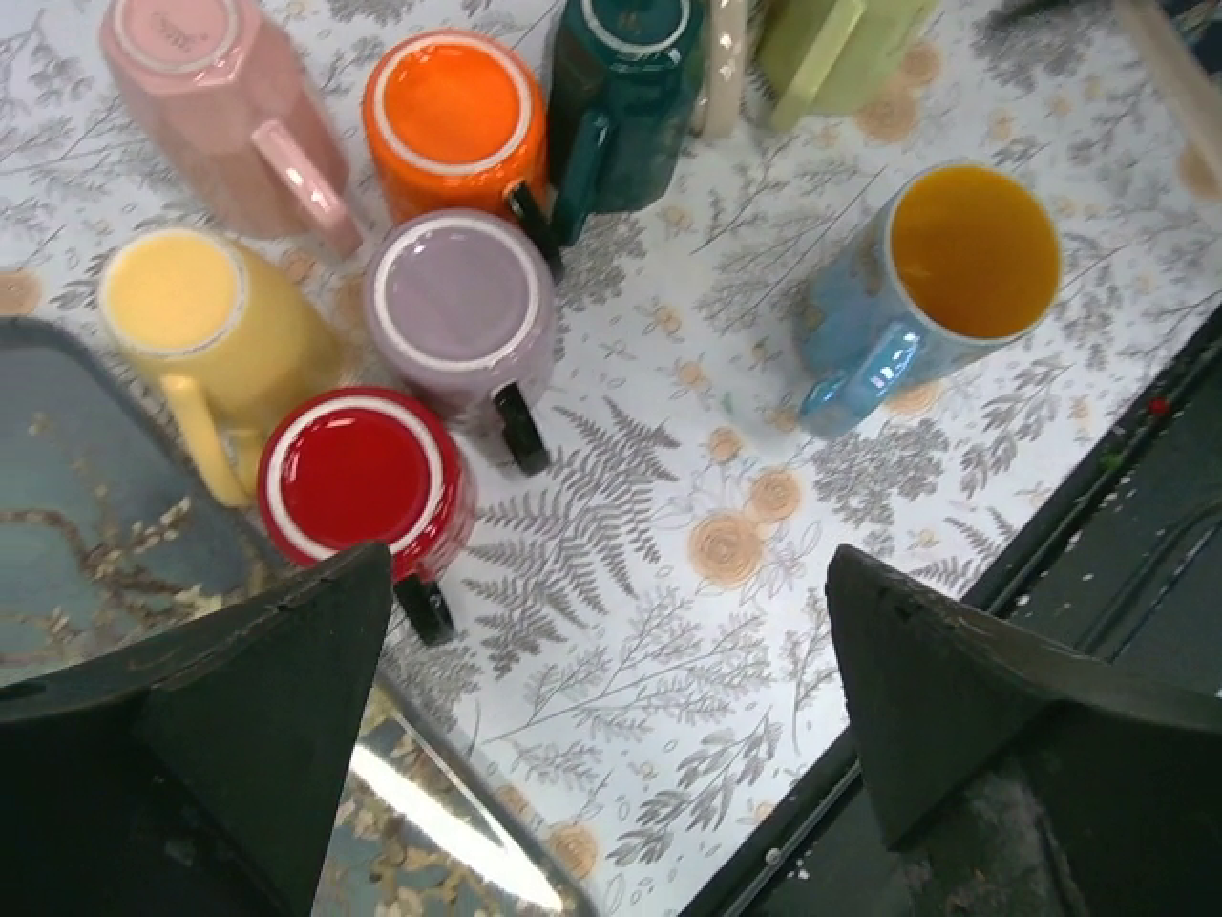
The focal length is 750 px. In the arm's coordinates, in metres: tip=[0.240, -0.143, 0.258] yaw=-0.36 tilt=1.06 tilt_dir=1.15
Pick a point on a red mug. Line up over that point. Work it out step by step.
Red mug: at (363, 467)
Going straight down, the gripper lands at: (556, 589)
Error right in the picture ≈ -0.084 m
Error up in the picture ≈ 0.046 m
Picture right, in the arm's axes = (cos(yaw), sin(yaw)) = (cos(-0.36), sin(-0.36)) = (0.936, -0.352)
Picture up, in the arm's axes = (-sin(yaw), cos(yaw)) = (0.352, 0.936)
Move = error right × picture right + error up × picture up = -0.084 × (0.936, -0.352) + 0.046 × (0.352, 0.936) = (-0.062, 0.073) m
Target = tip + move = (0.240, -0.143) + (-0.062, 0.073) = (0.178, -0.070) m
Distance to move = √((-0.062)² + 0.073²) = 0.096 m
Lined up before moving (within 0.02 m)? 0.096 ≥ 0.02, so no
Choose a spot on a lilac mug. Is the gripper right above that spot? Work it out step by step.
Lilac mug: at (461, 295)
Going straight down, the gripper lands at: (556, 589)
Error right in the picture ≈ -0.047 m
Error up in the picture ≈ 0.123 m
Picture right, in the arm's axes = (cos(yaw), sin(yaw)) = (cos(-0.36), sin(-0.36)) = (0.936, -0.352)
Picture up, in the arm's axes = (-sin(yaw), cos(yaw)) = (0.352, 0.936)
Move = error right × picture right + error up × picture up = -0.047 × (0.936, -0.352) + 0.123 × (0.352, 0.936) = (-0.001, 0.132) m
Target = tip + move = (0.240, -0.143) + (-0.001, 0.132) = (0.239, -0.011) m
Distance to move = √((-0.001)² + 0.132²) = 0.132 m
Lined up (within 0.02 m)? 0.132 ≥ 0.02, so no
